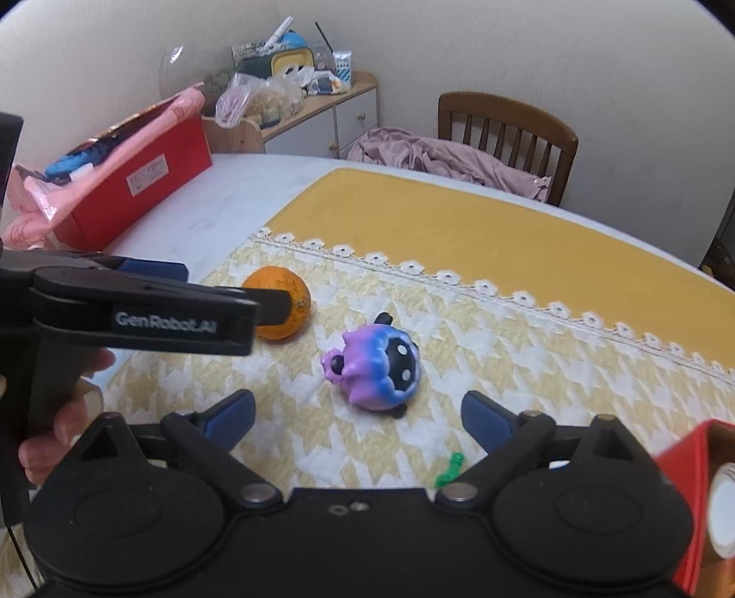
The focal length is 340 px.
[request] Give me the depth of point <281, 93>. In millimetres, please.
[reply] 588
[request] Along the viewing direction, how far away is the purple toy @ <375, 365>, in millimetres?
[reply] 191
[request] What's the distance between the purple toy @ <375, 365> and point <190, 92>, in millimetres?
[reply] 549
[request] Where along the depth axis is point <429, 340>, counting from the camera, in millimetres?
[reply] 257
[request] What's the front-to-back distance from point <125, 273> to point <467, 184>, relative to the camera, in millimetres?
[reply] 316
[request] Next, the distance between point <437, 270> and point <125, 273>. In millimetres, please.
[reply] 260
